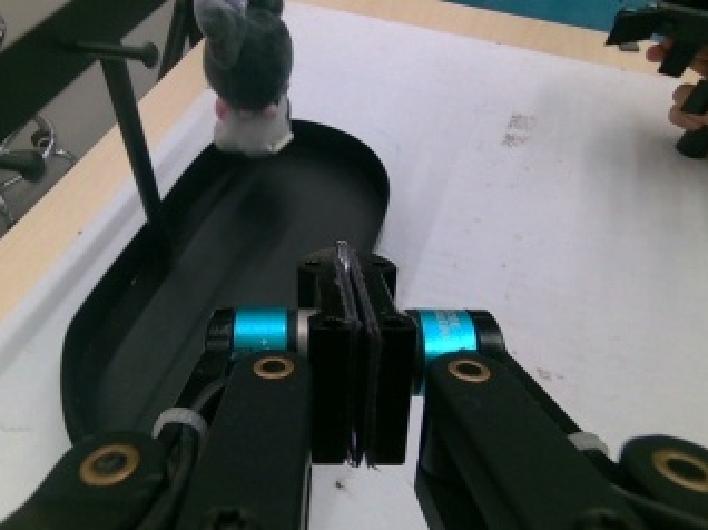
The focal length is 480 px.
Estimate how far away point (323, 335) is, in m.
0.081
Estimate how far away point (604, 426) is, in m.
0.279
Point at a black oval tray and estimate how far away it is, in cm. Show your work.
Location: (266, 210)
Endpoints: (61, 383), (358, 142)
Apparent size = √((358 − 61)² + (383 − 142)²) = 382 px
Actual size ≈ 27.3 cm
Depth = focal length × actual size ÷ apparent size = 480 × 27.3 ÷ 382 = 34.3 cm
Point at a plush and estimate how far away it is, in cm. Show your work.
Location: (248, 41)
Endpoints: (207, 81), (291, 68)
Apparent size = √((291 − 207)² + (81 − 68)²) = 85 px
Actual size ≈ 5.5 cm
Depth = focal length × actual size ÷ apparent size = 480 × 5.5 ÷ 85 = 31.1 cm
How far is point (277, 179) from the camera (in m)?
0.398
